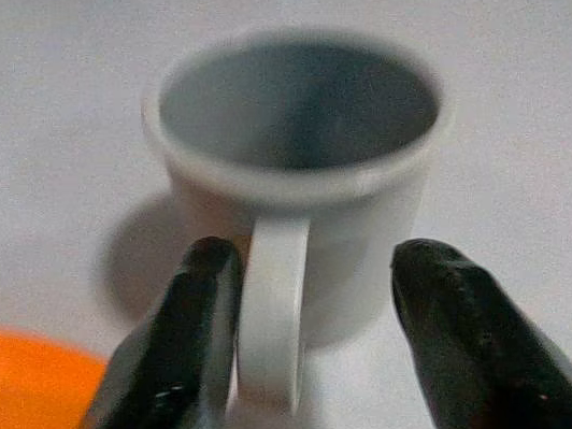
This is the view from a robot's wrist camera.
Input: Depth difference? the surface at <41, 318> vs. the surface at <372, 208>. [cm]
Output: ~5.2 centimeters
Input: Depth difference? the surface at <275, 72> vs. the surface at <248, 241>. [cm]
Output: ~4.3 centimeters
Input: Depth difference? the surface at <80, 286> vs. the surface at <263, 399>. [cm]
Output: ~7.9 centimeters
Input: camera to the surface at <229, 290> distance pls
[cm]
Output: ~8.4 centimeters
